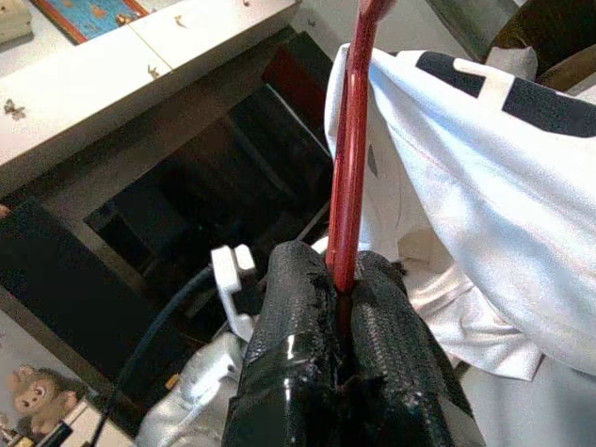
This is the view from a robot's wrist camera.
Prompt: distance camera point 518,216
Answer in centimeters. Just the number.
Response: 17.5

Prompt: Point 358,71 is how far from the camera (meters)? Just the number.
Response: 0.082

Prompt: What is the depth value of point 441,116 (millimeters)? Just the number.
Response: 178

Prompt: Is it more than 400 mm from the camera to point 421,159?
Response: no

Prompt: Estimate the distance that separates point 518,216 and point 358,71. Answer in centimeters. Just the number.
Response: 13.3

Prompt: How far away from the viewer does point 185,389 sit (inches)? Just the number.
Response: 11.6

